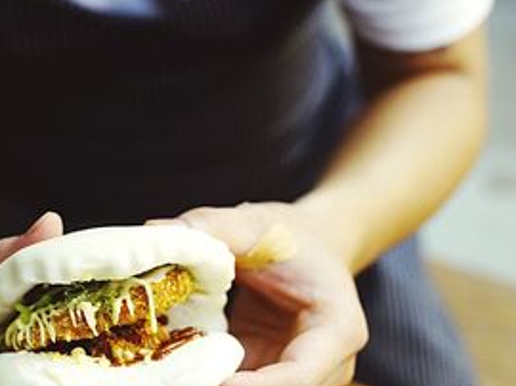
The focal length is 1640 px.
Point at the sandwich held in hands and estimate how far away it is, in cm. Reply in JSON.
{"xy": [107, 320], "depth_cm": 64.7}
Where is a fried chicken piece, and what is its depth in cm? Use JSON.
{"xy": [104, 314], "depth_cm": 64.7}
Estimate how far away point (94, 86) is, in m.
0.83
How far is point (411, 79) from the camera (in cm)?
88.2
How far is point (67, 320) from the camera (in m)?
0.65
